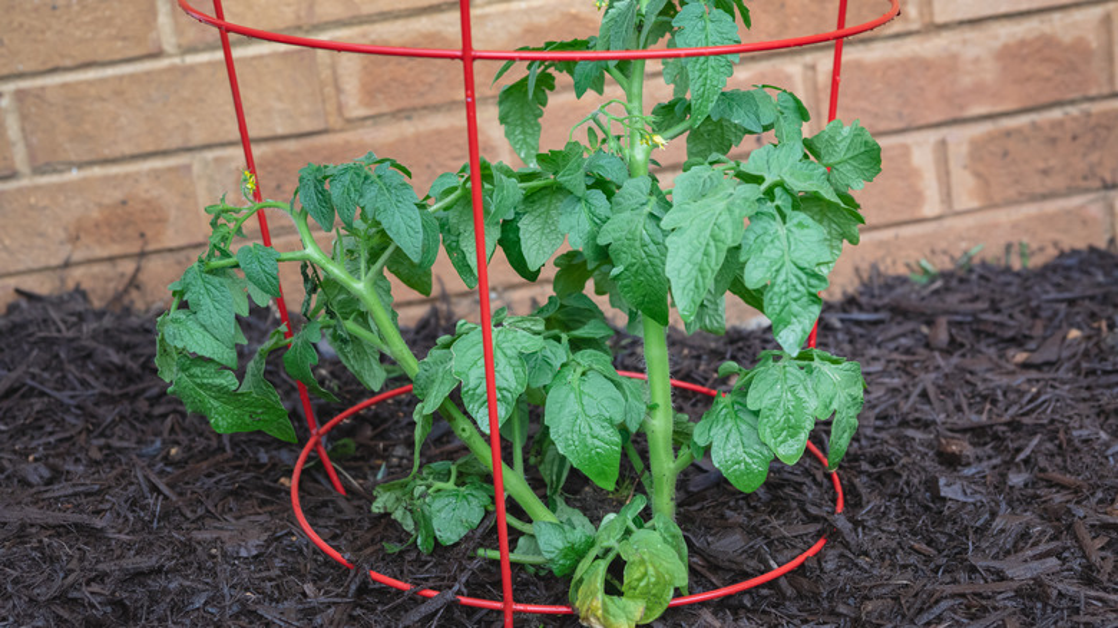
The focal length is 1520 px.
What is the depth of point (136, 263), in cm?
109.7
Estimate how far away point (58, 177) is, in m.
1.07
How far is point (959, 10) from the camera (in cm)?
109.0
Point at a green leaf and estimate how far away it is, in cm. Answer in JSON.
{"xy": [703, 231], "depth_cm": 68.5}
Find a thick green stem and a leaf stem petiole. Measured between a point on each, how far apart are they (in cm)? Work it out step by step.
Thick green stem: pixel (651, 336), depth: about 78.2 cm
Leaf stem petiole: pixel (512, 557), depth: about 78.6 cm
Gap across the image: about 13.4 cm
Depth gap = 78.6 - 78.2 = 0.4 cm
Distance = sqrt(gap across the image^2 + depth gap^2) = sqrt(13.4^2 + 0.4^2) = 13.4 cm
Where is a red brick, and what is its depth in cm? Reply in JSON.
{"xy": [383, 139], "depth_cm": 106.4}
